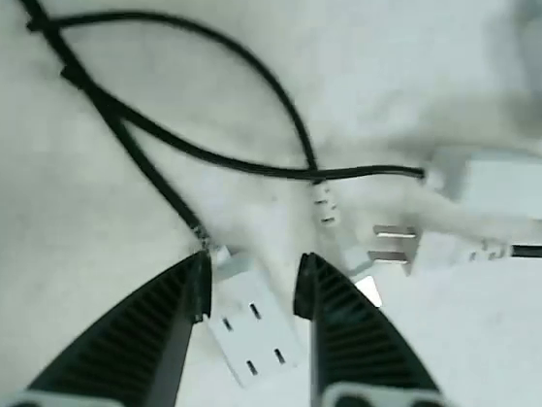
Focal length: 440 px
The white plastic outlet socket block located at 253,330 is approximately 3 centimeters in width.
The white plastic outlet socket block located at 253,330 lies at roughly 17 centimeters from the camera.
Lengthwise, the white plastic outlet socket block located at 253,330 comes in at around 5 centimeters.
